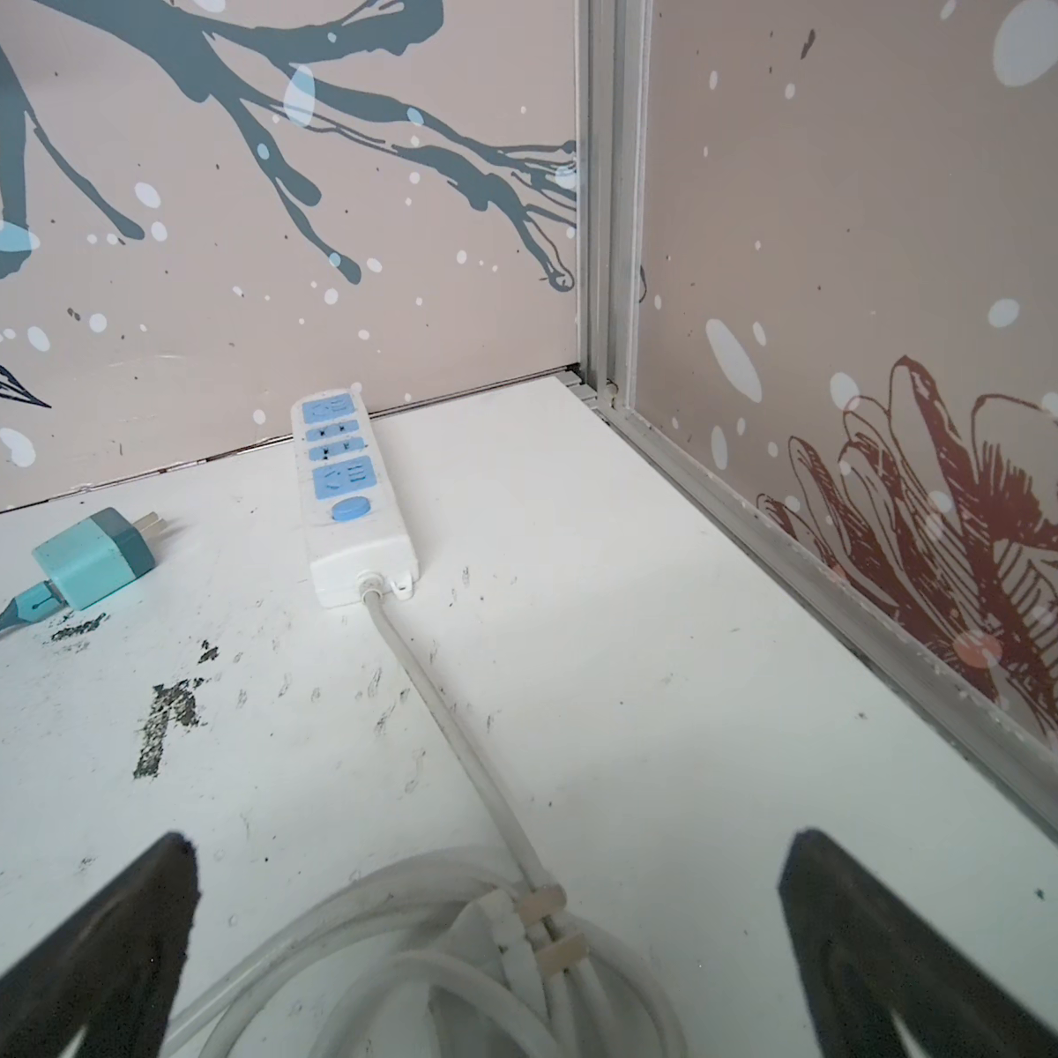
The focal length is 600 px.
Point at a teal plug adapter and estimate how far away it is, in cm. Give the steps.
Position in the image: (96, 556)
Edge pixels: (86, 518), (124, 586)
Size in pixels = √((124 − 86)² + (586 − 518)²) = 78 px
Physical size ≈ 4.2 cm
Distance from the camera = focal length × physical size / size in pixels = 600 × 4.2 / 78 = 32.3 cm
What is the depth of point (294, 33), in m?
0.367
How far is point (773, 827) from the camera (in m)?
0.200
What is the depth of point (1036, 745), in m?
0.260
